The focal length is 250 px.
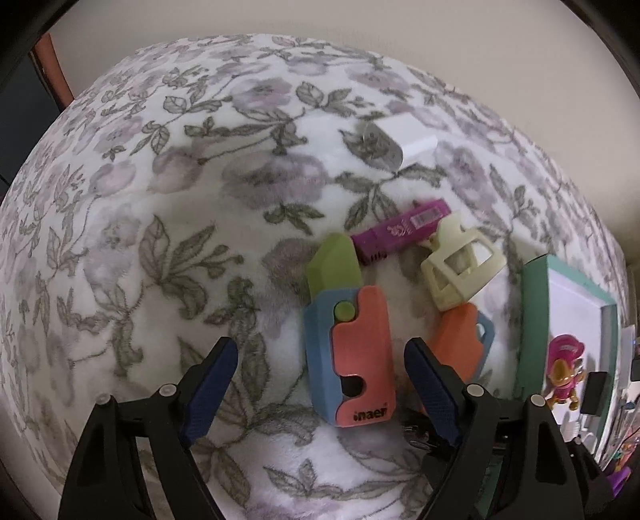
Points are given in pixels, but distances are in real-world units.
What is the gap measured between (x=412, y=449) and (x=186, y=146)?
0.907 feet

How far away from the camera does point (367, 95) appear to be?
198mm

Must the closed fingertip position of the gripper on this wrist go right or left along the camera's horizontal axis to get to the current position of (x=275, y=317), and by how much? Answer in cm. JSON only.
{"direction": "left", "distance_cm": 2.4}

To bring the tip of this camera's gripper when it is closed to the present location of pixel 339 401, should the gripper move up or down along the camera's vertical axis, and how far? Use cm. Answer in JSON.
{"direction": "down", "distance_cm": 2.5}

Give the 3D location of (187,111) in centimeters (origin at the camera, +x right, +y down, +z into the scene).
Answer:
(-13.0, -16.2, 17.8)

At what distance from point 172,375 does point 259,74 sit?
0.296 meters

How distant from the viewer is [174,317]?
0.126 metres

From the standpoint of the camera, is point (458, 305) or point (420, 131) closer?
point (458, 305)

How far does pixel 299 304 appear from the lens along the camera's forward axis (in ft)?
0.445

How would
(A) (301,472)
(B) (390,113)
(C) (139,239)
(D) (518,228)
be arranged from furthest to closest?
(B) (390,113), (D) (518,228), (C) (139,239), (A) (301,472)

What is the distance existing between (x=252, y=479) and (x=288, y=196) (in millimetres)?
179

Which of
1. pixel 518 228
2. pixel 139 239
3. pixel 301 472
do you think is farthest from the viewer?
pixel 518 228

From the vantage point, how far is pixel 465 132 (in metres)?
0.198

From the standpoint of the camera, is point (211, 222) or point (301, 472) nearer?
point (301, 472)

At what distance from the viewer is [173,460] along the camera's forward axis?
0.134 ft

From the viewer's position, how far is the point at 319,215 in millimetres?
152

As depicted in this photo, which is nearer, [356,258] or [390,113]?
[356,258]

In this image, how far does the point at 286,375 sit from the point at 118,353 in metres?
0.113

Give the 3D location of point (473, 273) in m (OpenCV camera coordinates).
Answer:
(0.087, -0.001, 0.119)

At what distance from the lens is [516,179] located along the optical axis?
7.38 inches

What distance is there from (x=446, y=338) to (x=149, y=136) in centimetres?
29.1

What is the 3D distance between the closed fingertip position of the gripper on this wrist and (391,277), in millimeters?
57

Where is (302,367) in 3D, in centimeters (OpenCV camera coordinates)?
(-0.9, 5.0, 12.6)

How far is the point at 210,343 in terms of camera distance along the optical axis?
124mm

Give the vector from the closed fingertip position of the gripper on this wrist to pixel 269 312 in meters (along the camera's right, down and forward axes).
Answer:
(-0.027, -0.014, 0.002)

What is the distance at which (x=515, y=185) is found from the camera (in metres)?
0.184

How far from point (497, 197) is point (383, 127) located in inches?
5.00
